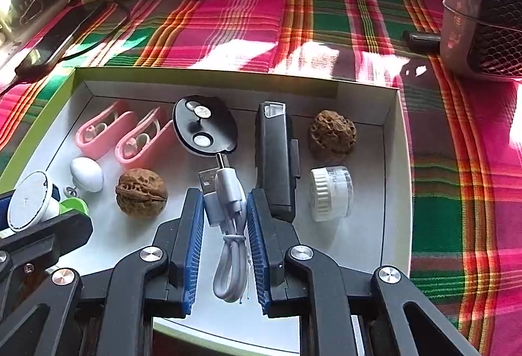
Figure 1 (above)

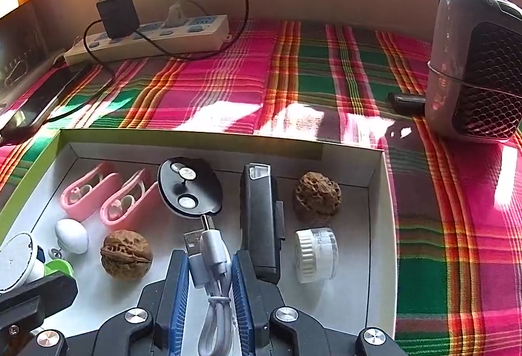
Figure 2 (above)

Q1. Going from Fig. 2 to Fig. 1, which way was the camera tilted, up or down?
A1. down

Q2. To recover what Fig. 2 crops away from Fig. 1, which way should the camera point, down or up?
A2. down

